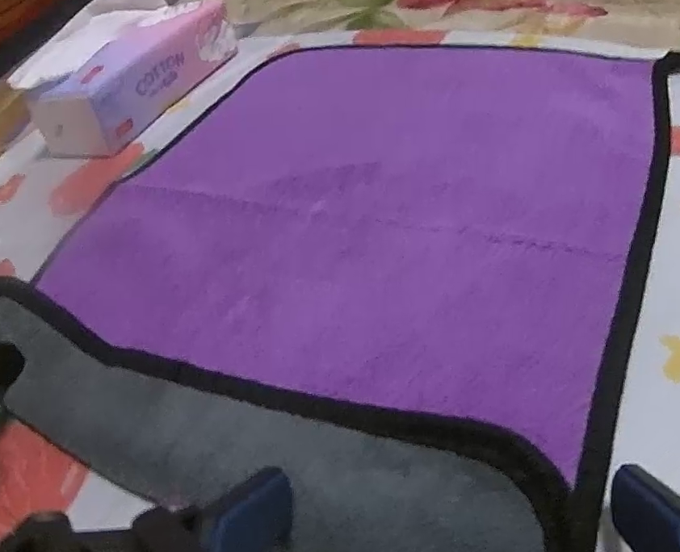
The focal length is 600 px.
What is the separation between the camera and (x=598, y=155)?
0.875 feet

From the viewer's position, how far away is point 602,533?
0.475 ft

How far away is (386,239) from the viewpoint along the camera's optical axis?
25.5cm

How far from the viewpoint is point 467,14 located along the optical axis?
0.51 metres

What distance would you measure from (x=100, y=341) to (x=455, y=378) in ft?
0.50

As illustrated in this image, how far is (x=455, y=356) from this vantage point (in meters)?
0.20

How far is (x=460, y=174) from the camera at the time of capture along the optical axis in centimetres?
27.8

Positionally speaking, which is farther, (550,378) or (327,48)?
(327,48)

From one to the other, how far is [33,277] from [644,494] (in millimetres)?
319

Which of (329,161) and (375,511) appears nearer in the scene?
(375,511)

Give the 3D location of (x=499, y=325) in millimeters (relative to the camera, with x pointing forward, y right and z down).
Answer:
(207, 56, 17)

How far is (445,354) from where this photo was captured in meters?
0.20

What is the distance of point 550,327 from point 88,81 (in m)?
0.35

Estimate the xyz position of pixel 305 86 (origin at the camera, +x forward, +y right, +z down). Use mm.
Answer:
(393, -26, -128)

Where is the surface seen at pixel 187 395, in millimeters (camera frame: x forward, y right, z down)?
(211, -57, 42)

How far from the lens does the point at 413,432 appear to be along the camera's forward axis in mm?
162

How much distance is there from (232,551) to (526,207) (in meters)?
0.19

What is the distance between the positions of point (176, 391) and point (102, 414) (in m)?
0.03

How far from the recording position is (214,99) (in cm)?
42.9

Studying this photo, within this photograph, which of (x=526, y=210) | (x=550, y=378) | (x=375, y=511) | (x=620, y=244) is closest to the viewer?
(x=375, y=511)

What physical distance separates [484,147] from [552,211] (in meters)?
0.06

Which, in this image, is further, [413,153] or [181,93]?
[181,93]

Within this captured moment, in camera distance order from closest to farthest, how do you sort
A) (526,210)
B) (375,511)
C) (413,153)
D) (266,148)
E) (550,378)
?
(375,511) < (550,378) < (526,210) < (413,153) < (266,148)
